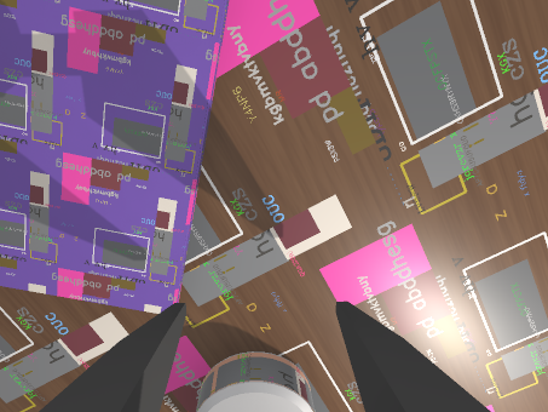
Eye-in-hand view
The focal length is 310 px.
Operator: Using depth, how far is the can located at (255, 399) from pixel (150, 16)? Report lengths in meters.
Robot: 0.231 meters
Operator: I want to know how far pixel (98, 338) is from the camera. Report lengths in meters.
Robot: 0.223 meters
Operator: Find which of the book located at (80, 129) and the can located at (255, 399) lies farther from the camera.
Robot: the can
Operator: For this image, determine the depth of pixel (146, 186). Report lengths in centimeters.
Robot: 18.3 centimeters
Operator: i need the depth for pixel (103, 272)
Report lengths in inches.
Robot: 7.8 inches
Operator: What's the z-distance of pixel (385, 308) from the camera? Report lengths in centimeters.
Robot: 22.9 centimeters
